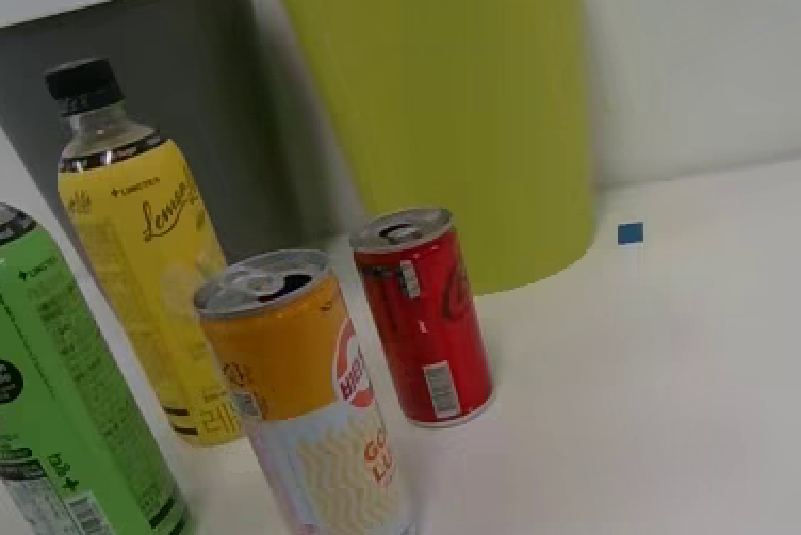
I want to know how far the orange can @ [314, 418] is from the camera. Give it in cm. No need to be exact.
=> 31 cm
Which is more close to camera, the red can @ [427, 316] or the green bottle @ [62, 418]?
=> the green bottle
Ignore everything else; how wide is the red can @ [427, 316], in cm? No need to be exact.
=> 5 cm
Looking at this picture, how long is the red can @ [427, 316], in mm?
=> 113 mm
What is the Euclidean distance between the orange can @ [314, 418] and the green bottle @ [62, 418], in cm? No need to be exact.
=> 11 cm
